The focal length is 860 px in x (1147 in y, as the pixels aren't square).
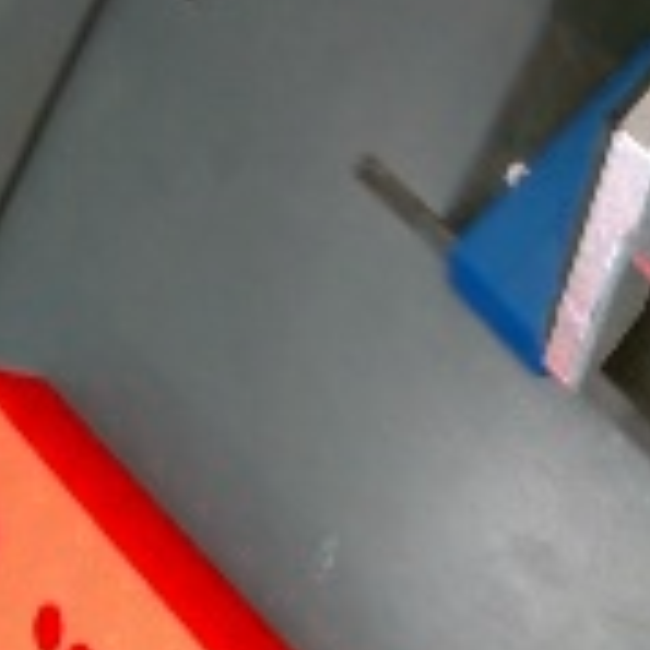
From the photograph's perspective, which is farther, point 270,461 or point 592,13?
point 270,461

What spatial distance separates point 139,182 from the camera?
40.8 cm

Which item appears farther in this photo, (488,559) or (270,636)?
(270,636)

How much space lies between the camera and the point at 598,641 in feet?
0.952

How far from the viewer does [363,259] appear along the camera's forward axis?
1.142ft

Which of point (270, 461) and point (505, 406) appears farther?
point (270, 461)

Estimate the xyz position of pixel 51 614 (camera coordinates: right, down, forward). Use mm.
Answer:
(-110, 88, 347)

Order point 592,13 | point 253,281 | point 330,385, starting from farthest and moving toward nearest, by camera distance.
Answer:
point 253,281 → point 330,385 → point 592,13

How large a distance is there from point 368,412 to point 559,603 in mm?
89

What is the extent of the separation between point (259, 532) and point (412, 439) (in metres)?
0.073

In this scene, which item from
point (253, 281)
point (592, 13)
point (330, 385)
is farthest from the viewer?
point (253, 281)

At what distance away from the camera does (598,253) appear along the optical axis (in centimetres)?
11.2

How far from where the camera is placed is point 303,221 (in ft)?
1.192

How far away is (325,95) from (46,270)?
0.163 meters

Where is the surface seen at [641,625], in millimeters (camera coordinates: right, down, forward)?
(105, 74, 284)

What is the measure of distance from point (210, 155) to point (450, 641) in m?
0.191

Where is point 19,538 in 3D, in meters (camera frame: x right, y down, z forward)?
(-0.125, 0.065, 0.350)

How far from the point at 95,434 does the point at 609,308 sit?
0.324 meters

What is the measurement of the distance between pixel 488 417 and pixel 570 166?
0.279ft

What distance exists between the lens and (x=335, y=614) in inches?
13.21

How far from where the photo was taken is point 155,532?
36.0cm

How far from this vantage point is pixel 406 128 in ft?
1.134

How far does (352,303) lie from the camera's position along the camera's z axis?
1.141 feet
